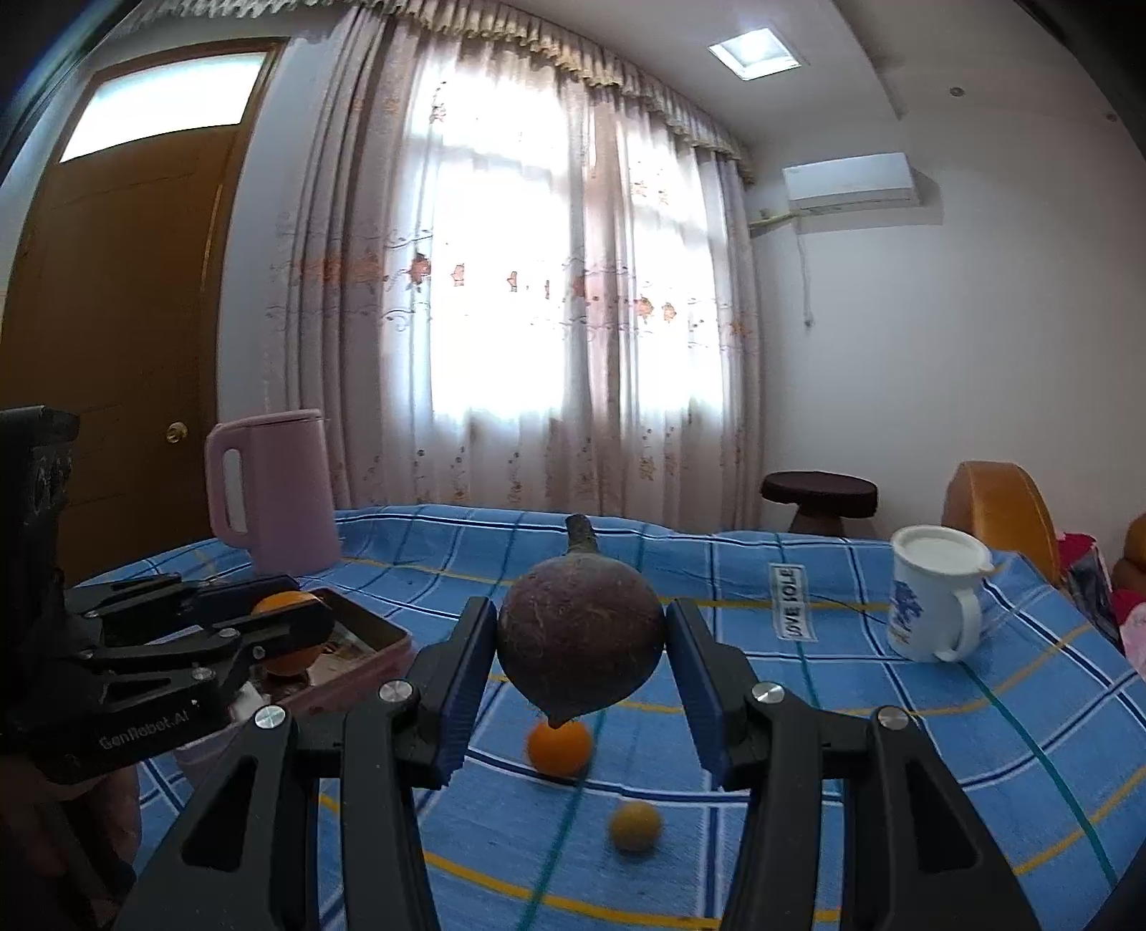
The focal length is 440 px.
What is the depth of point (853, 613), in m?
0.358
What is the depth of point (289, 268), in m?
0.847
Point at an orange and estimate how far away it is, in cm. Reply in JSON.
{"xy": [559, 751], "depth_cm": 21.3}
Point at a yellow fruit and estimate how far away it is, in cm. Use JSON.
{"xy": [634, 826], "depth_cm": 16.2}
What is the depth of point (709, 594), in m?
0.414
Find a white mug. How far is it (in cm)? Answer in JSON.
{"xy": [940, 563], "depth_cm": 26.0}
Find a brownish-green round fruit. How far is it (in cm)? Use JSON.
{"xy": [582, 619], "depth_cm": 10.5}
